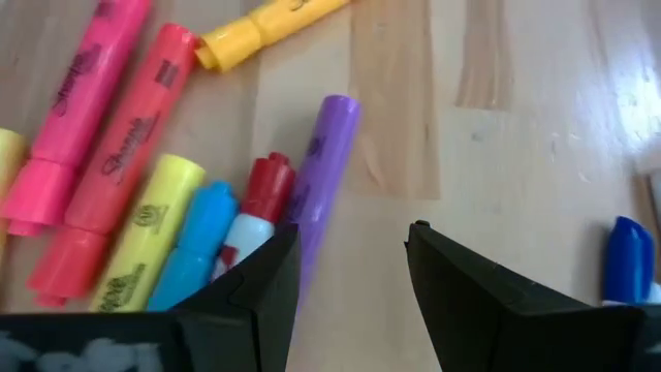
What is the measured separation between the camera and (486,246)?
146mm

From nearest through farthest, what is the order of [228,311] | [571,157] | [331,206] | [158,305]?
[228,311], [158,305], [331,206], [571,157]

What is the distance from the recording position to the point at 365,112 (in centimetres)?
15.9

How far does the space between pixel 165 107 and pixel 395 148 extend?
0.101 metres

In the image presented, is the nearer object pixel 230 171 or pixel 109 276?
pixel 109 276

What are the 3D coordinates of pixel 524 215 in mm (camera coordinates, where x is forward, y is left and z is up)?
(153, -88, -13)

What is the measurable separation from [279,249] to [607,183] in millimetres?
166

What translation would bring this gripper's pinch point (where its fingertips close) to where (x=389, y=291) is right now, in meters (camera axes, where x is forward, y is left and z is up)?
(0.028, -0.014, -0.024)

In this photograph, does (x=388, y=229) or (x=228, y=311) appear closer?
(x=228, y=311)

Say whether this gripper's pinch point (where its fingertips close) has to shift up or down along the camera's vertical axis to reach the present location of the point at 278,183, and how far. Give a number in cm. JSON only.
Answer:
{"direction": "up", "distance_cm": 2.0}

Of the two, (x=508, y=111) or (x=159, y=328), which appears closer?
(x=159, y=328)

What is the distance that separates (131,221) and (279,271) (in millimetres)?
79

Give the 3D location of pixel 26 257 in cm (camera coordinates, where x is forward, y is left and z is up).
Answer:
(12.9, 11.7, -2.8)

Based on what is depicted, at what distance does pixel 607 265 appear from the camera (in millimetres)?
146

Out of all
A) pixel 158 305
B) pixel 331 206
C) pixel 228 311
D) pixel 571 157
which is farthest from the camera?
pixel 571 157

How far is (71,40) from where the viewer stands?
6.21 inches

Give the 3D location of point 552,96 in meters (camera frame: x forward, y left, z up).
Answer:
(0.172, -0.114, 0.046)

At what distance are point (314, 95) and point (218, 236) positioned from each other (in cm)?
7.7

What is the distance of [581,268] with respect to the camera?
0.149m

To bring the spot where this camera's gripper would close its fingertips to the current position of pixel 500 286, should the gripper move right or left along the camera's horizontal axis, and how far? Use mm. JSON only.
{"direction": "right", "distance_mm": 24}

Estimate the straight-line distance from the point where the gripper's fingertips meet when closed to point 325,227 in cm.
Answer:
3.4

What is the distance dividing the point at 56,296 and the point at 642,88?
0.286 metres

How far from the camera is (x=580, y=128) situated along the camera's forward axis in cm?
16.9

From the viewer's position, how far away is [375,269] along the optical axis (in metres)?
0.139

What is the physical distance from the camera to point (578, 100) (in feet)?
0.568

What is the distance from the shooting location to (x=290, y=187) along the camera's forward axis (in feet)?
0.451

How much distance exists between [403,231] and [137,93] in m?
0.123
